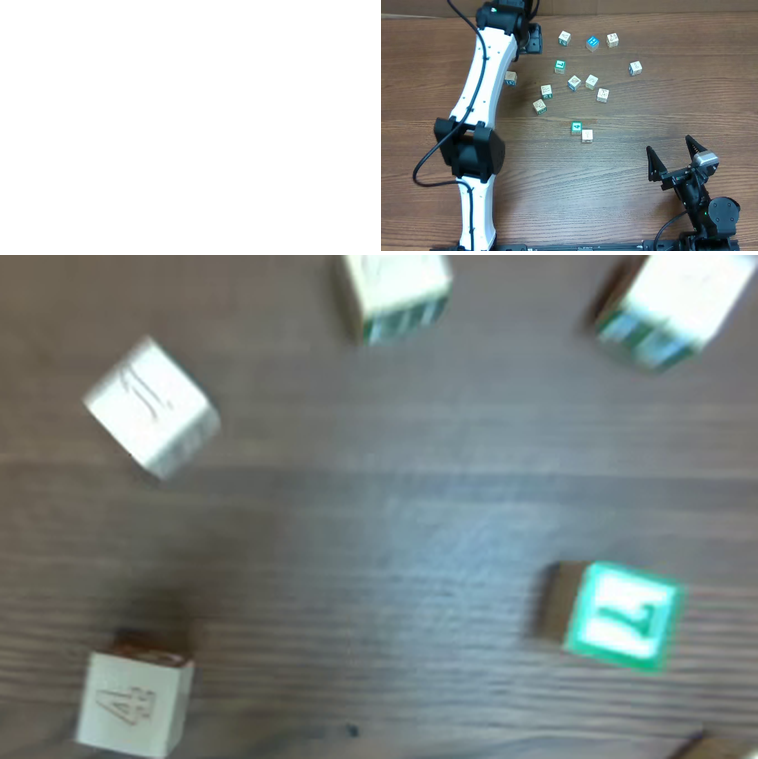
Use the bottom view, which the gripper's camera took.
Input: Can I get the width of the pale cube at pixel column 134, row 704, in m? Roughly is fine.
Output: 0.03 meters or so.
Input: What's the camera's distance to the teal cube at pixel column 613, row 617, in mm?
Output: Roughly 223 millimeters.
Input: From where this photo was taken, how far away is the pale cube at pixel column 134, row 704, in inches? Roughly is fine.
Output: Estimated at 9 inches.
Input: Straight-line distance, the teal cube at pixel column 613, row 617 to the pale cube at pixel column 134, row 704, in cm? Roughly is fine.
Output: Roughly 15 centimeters in a straight line.
